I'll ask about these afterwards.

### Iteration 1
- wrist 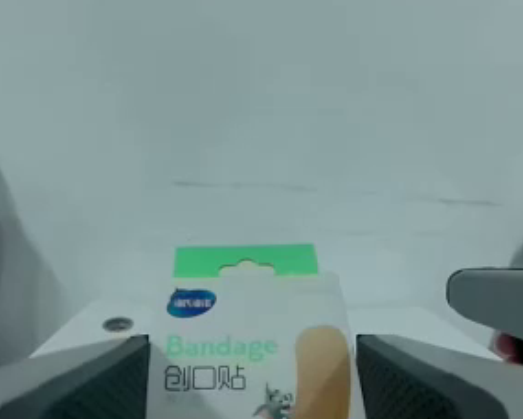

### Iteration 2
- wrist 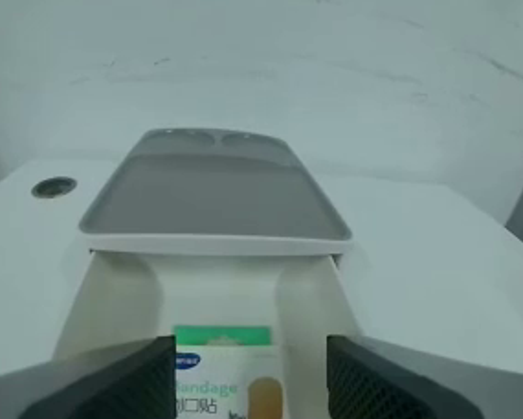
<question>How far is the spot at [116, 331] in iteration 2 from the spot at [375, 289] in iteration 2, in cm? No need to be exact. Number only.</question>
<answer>25</answer>
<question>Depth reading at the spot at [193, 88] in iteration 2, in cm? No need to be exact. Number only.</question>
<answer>43</answer>
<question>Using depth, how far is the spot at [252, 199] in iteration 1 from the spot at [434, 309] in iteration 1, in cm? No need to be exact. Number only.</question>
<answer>64</answer>
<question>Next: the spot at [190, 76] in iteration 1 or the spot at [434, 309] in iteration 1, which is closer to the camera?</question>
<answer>spot at [190, 76] in iteration 1</answer>
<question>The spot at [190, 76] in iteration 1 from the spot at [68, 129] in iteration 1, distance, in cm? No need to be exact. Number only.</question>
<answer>33</answer>
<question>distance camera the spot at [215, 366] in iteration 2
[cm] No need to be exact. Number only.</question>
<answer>14</answer>
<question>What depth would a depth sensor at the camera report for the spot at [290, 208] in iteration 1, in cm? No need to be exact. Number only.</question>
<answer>67</answer>
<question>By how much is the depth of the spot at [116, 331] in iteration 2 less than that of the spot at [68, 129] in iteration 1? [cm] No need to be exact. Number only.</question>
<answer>42</answer>
